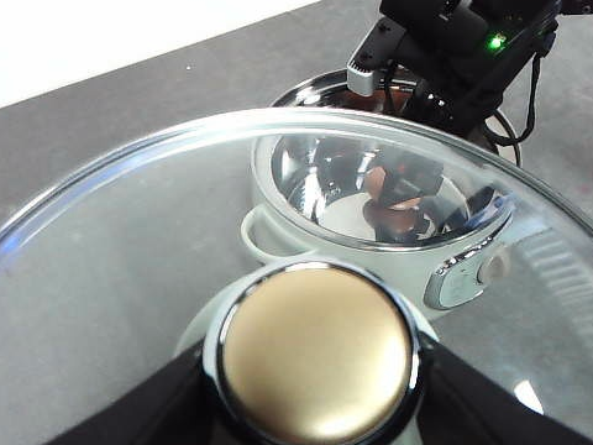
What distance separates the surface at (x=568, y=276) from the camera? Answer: 0.187 metres.
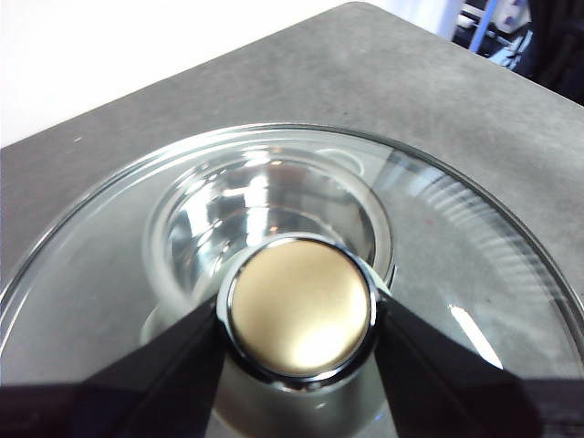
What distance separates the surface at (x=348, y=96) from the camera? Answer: 0.765 metres.
